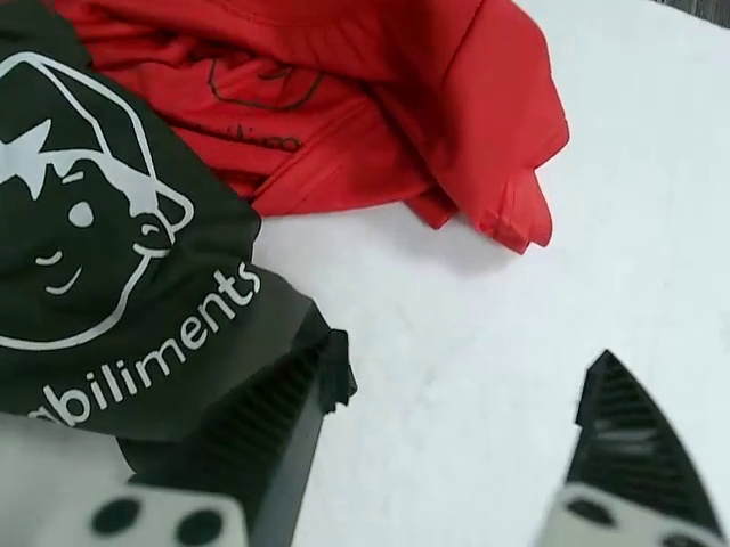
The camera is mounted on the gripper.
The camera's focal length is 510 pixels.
Weighing the point at (132, 169) against the point at (187, 67) for camera distance, the nearer is the point at (132, 169).
Along the camera's viewing axis, the point at (421, 374) is 9.9 in out.
Along the camera's viewing axis, the point at (530, 145) is 9.3 in out.
Measured in 3D, the distance from the point at (249, 195) to the point at (317, 95) is 2.5 in.
The estimated distance from the point at (373, 62) to the point at (530, 145) is 3.4 in.
